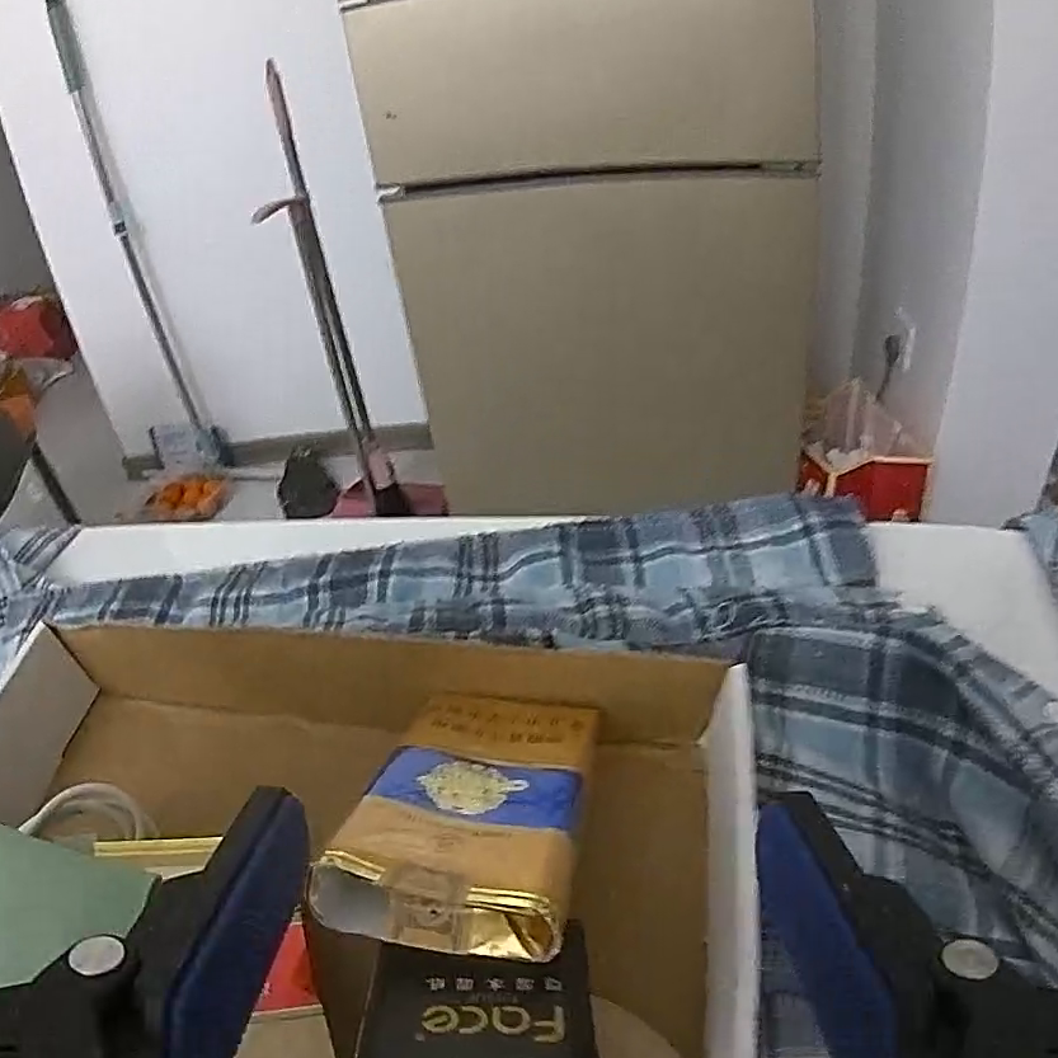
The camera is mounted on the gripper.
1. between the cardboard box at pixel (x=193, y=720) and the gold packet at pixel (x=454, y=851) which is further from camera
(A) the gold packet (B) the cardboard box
(B) the cardboard box
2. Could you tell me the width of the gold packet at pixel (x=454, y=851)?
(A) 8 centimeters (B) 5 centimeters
(B) 5 centimeters
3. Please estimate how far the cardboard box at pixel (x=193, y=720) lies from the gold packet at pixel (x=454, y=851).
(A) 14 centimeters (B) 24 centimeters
(A) 14 centimeters
